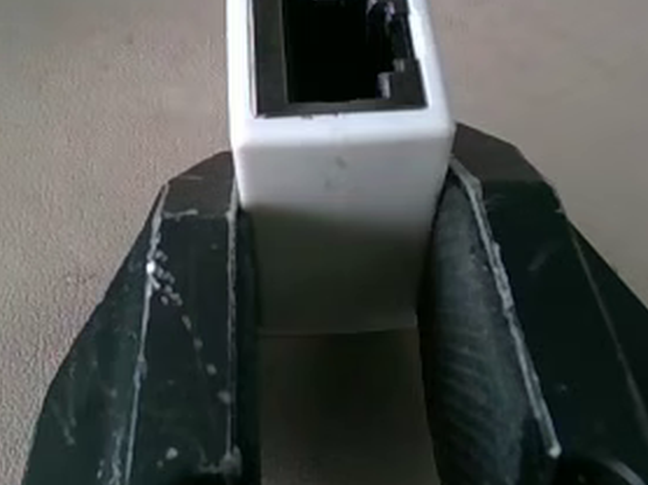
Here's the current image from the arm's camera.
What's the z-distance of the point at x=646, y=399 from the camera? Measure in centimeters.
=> roughly 6.4cm
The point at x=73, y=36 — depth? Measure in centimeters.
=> roughly 11.6cm
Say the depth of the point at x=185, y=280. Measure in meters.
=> roughly 0.071m
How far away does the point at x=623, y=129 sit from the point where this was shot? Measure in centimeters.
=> roughly 11.4cm
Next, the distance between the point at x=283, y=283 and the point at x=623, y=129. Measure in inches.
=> roughly 2.0in
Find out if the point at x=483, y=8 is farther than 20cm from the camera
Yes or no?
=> no
